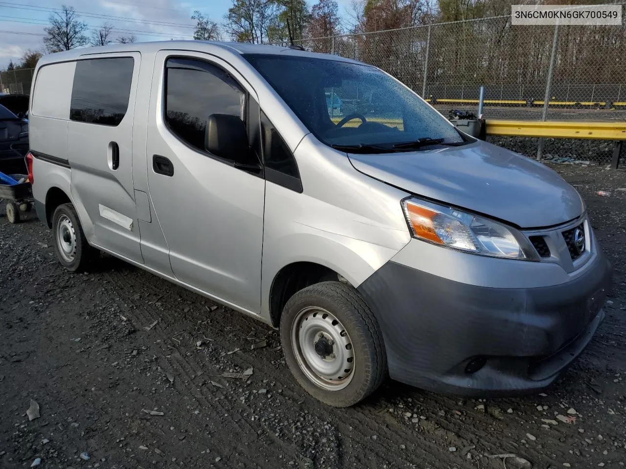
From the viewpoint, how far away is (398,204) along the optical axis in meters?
2.39

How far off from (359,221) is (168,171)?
156cm

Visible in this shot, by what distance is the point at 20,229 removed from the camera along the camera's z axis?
6.95 meters

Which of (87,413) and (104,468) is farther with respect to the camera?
(87,413)

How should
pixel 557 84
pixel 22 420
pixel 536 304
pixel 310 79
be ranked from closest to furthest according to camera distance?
pixel 536 304 < pixel 22 420 < pixel 310 79 < pixel 557 84

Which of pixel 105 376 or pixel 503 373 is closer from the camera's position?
pixel 503 373

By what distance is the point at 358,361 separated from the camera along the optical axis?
8.49 feet

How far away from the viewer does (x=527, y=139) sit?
10484 millimetres

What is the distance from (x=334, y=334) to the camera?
270 centimetres

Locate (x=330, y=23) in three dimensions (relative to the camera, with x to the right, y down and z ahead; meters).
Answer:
(1.46, -17.75, 41.78)

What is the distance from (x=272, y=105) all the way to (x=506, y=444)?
7.28 feet

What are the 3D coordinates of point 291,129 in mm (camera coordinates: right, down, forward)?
(-119, -592, 2797)

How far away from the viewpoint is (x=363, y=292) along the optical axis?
2496 mm

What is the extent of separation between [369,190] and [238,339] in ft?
5.73

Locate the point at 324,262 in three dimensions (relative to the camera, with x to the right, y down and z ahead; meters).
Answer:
(0.06, 0.15, 2.61)

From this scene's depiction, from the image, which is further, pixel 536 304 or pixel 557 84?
pixel 557 84

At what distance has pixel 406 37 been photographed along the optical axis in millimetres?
11031

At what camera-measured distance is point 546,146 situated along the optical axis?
34.0 feet

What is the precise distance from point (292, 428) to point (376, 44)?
10526mm

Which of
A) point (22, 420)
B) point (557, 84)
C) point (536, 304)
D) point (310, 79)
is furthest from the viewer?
point (557, 84)

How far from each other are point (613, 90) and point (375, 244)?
1291cm

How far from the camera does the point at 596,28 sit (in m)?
9.11
